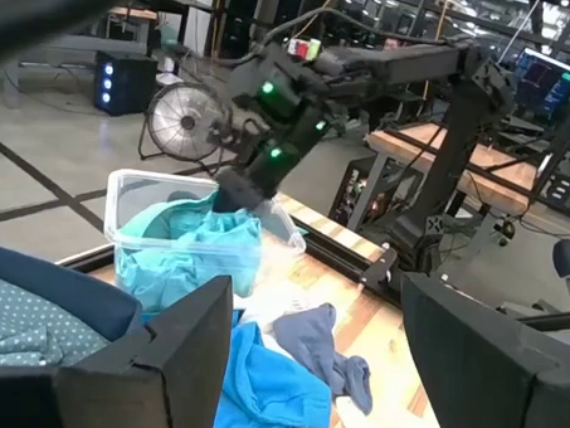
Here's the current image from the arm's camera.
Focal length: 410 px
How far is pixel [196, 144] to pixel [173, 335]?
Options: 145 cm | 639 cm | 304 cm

304 cm

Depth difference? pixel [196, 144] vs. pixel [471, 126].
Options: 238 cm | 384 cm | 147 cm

238 cm

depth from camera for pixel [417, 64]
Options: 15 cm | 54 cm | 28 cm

54 cm

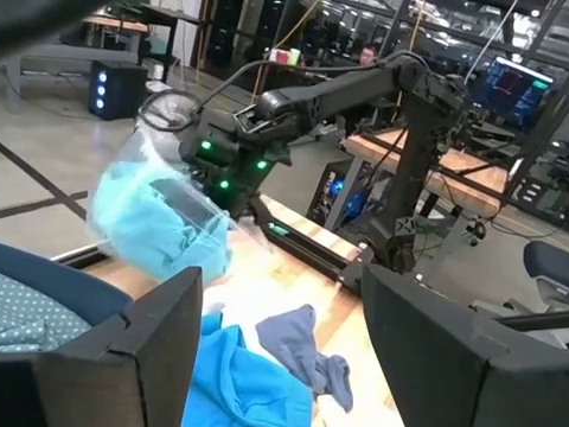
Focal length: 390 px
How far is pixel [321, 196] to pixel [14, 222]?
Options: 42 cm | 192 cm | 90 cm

192 cm

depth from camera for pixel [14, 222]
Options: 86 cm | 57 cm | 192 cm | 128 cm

192 cm

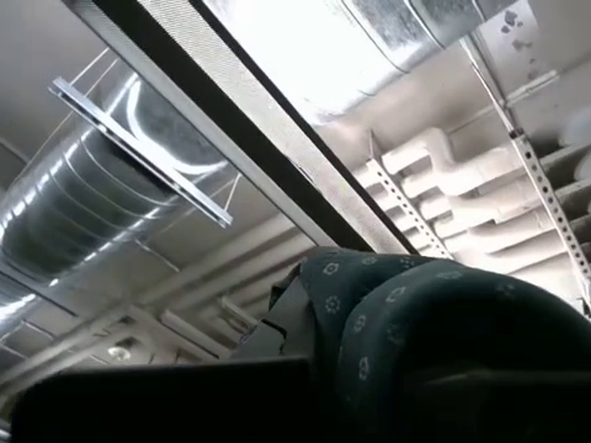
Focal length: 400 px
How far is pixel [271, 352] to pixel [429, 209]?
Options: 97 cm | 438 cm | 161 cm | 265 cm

161 cm

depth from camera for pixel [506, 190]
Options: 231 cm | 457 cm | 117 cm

117 cm

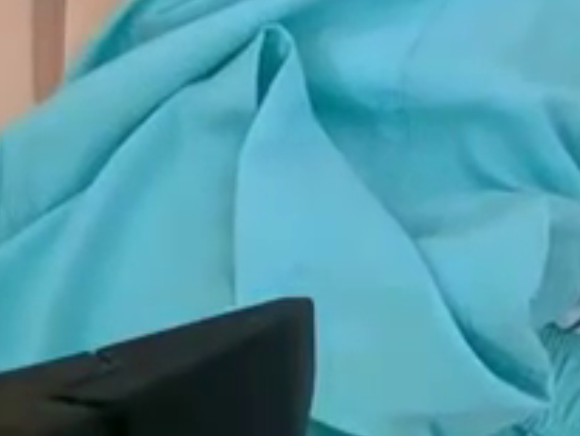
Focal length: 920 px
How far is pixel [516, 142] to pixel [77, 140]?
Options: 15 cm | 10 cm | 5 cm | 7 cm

15 cm

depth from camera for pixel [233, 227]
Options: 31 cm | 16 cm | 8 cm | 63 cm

31 cm

